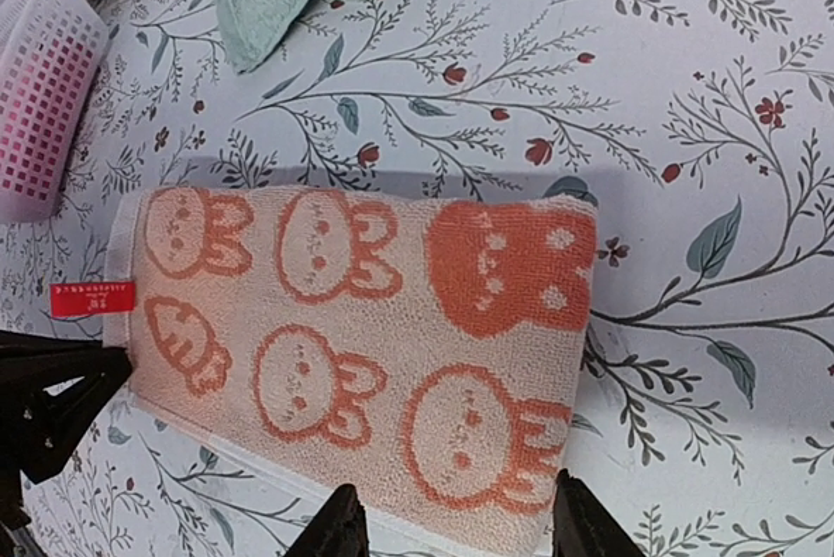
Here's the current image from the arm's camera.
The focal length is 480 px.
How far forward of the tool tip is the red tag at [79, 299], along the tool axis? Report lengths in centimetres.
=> Roughly 10.1 cm.
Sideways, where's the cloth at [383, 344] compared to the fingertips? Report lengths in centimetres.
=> Left by 2.6 cm.
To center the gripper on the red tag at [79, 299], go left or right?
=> Left.
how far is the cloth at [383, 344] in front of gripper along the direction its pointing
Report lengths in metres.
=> Roughly 0.081 m.
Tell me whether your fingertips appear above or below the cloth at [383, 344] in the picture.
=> Below.
